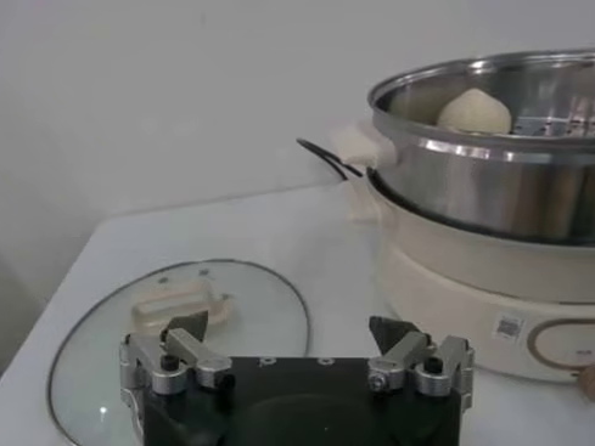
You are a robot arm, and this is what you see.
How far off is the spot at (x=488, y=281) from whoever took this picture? Approx. 12.8 in
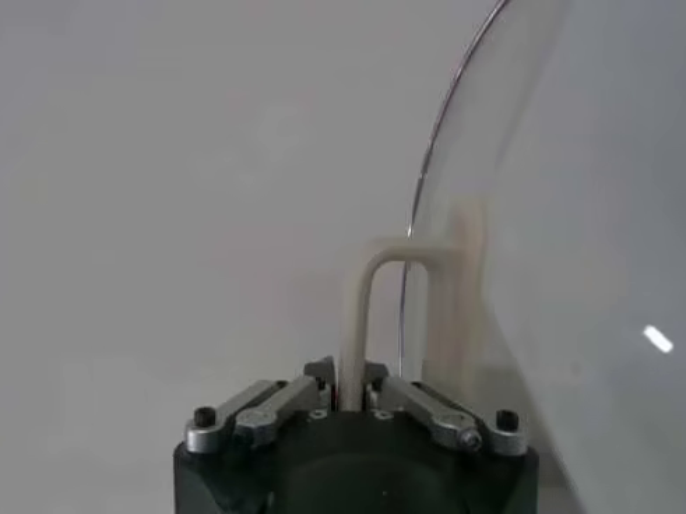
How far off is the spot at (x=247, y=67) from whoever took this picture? Approx. 17.6 in
